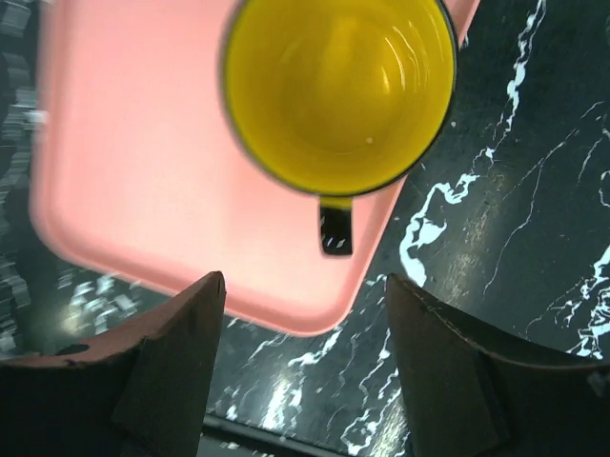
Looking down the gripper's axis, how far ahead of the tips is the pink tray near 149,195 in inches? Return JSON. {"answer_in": 3.8}
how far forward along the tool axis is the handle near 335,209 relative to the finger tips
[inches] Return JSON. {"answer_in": 1.1}
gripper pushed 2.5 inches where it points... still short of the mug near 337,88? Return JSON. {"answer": true}
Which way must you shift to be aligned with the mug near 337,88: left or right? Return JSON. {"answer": "right"}
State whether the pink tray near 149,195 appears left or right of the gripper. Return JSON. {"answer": "left"}
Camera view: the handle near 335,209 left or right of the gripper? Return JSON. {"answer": "right"}
